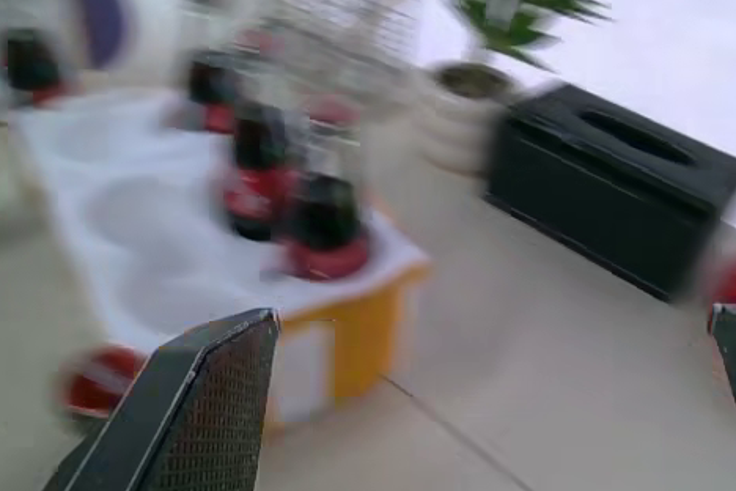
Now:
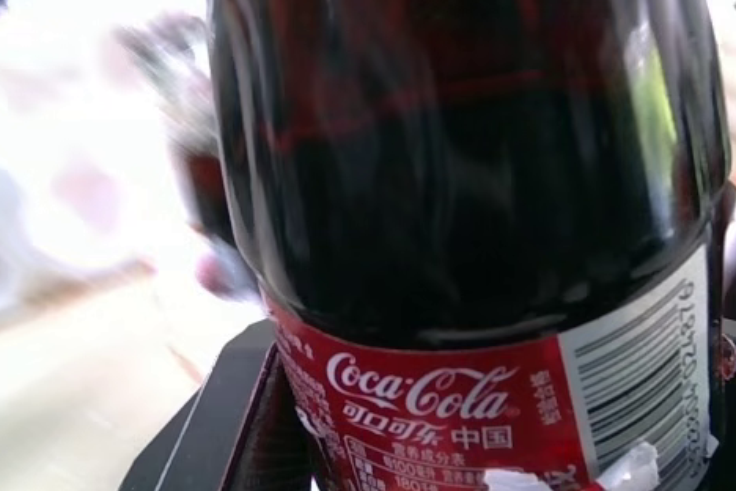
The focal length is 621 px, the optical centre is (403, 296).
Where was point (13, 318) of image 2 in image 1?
out of view
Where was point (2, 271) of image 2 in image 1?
out of view
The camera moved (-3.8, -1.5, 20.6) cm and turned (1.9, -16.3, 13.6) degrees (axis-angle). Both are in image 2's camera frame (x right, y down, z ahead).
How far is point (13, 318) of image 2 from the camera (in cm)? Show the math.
Same point in image 1: out of view, so can't triangulate
Estimated depth ≈ 42.3 cm
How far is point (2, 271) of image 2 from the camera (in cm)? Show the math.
Same point in image 1: out of view, so can't triangulate
Estimated depth ≈ 41.5 cm
